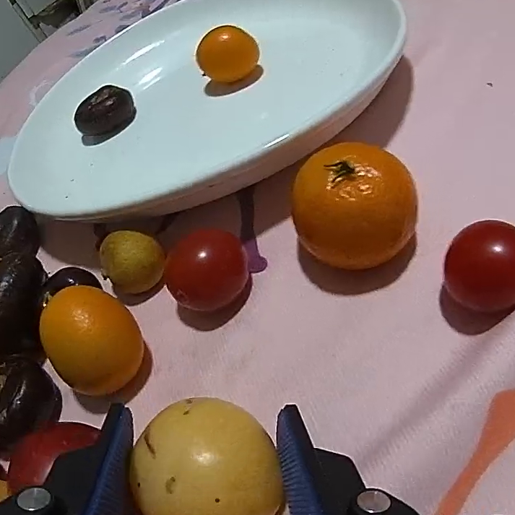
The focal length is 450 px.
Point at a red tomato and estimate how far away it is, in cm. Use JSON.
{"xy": [205, 273], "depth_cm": 15.2}
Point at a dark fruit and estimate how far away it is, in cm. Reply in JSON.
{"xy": [13, 400], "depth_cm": 15.7}
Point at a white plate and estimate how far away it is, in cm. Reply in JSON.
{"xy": [330, 35], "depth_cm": 23.8}
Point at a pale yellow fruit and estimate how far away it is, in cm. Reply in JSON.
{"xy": [205, 469], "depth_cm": 10.4}
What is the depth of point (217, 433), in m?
0.109
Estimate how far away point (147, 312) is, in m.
0.182
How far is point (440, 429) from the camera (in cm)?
10.5
